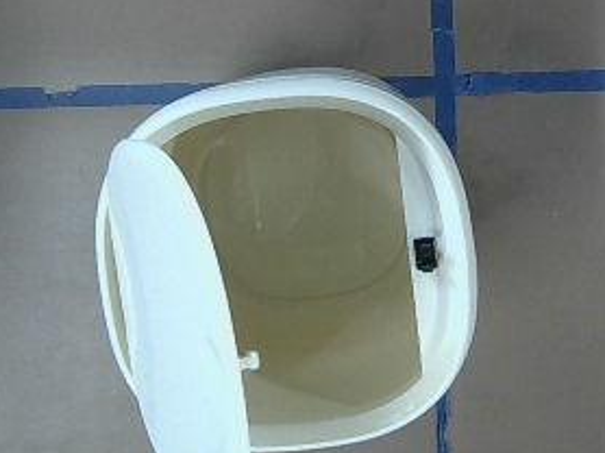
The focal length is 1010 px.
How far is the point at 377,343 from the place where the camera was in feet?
1.485

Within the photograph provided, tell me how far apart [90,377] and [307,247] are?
128 millimetres

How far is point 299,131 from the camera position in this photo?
472 millimetres

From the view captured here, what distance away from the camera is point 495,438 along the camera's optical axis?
504mm

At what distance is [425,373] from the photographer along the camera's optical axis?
0.357m

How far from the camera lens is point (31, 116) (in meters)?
0.483

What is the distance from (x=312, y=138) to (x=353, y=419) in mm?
154

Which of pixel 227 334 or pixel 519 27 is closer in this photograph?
pixel 227 334

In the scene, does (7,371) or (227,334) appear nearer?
(227,334)

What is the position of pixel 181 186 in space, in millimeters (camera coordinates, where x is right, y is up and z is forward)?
(-32, 11, 267)

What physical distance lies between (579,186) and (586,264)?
0.038 m

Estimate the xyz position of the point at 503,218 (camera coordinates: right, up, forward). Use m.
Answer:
(0.096, 0.004, 0.478)

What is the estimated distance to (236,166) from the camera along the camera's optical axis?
1.569 feet

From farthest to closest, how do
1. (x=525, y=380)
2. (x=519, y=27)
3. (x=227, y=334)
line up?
(x=525, y=380)
(x=519, y=27)
(x=227, y=334)

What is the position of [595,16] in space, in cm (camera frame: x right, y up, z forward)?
(13.5, 9.7, 45.3)

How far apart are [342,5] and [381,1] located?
0.060 ft

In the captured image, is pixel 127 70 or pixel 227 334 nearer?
pixel 227 334

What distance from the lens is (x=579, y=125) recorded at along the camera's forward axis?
0.465 metres

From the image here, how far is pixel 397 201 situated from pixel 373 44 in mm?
75

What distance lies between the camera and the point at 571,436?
1.643 ft

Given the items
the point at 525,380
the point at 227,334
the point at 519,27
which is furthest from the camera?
the point at 525,380

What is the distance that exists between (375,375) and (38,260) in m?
0.185

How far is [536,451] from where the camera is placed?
0.504 meters
